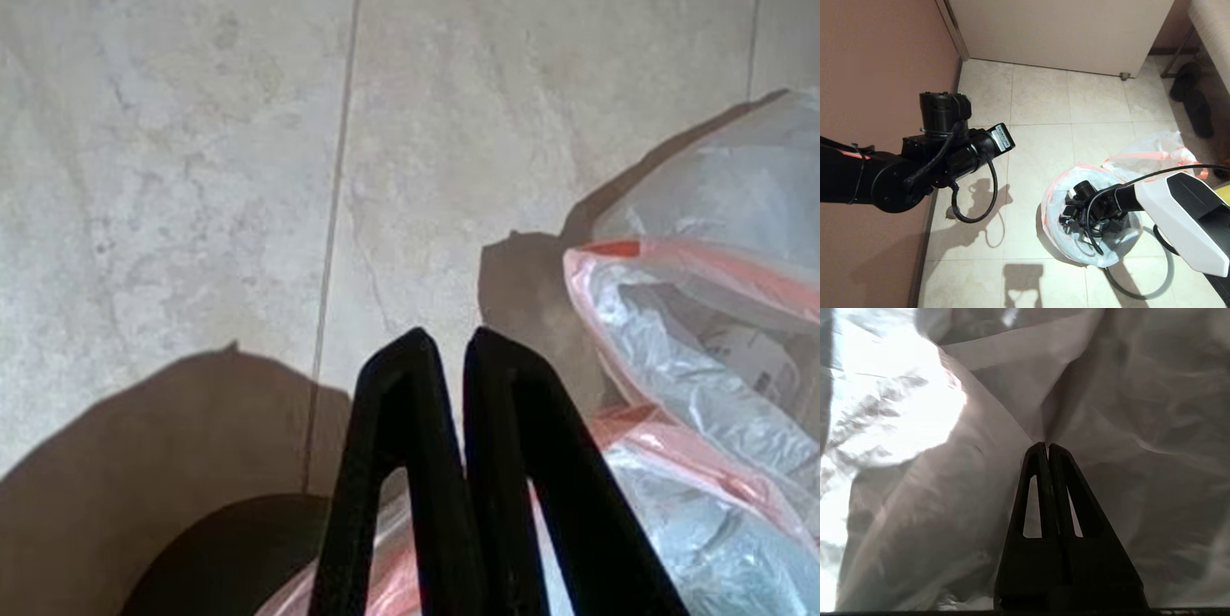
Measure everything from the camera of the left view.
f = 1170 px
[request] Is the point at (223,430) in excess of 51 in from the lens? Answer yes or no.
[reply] No
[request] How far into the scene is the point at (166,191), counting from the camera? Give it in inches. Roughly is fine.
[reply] Approximately 23 in
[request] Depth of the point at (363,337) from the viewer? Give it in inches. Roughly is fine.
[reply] Approximately 25 in
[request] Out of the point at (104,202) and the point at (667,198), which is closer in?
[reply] The point at (104,202)
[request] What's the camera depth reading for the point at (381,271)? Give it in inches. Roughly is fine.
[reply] Approximately 26 in
